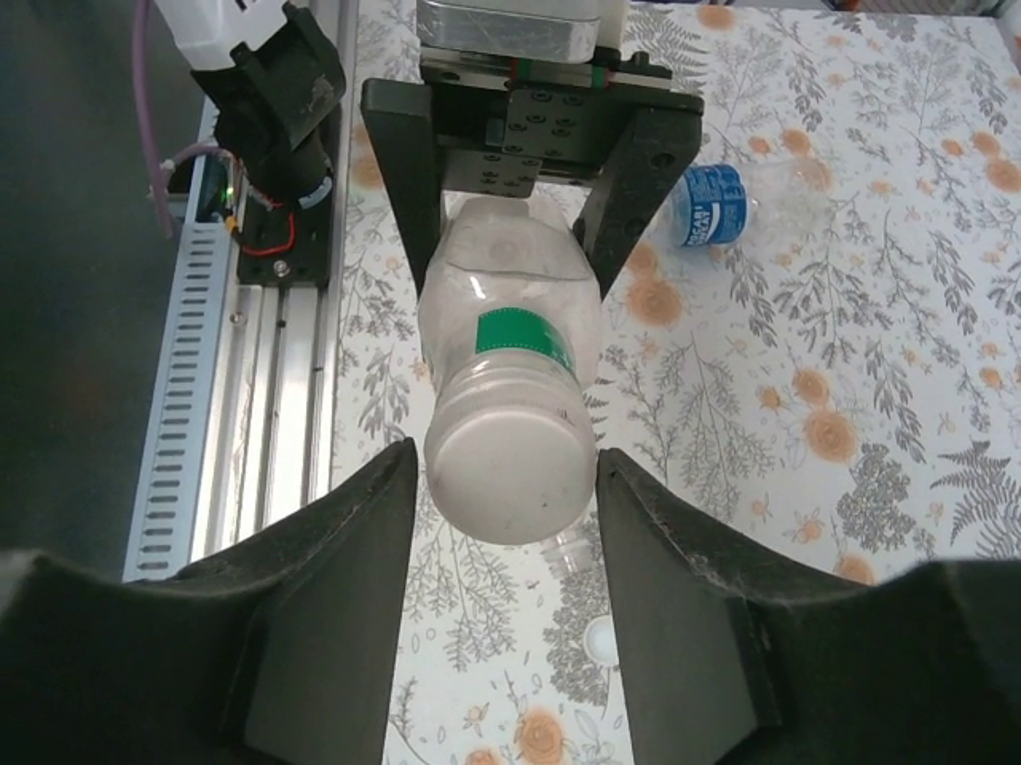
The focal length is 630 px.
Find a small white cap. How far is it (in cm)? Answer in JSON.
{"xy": [599, 643], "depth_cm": 41.3}
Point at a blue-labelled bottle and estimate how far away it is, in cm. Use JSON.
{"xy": [705, 206], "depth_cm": 49.1}
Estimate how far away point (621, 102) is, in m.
0.191
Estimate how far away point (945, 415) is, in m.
0.504
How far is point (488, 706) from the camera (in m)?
0.395
